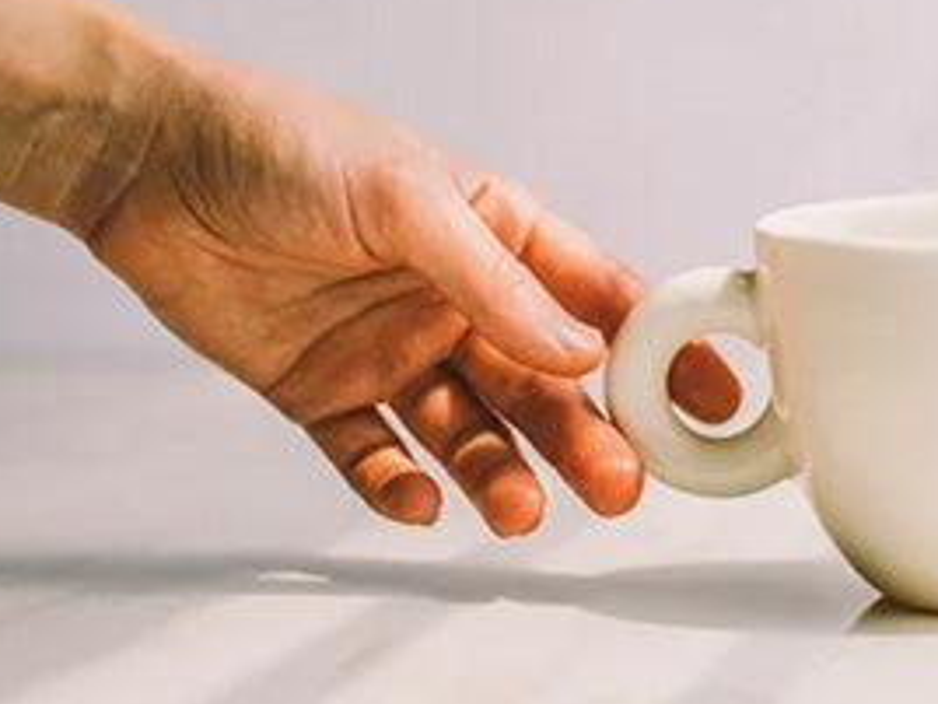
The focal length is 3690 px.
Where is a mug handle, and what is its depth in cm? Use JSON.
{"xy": [652, 390], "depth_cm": 79.4}
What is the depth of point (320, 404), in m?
0.90
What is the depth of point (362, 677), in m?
0.74
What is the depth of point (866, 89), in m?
1.16
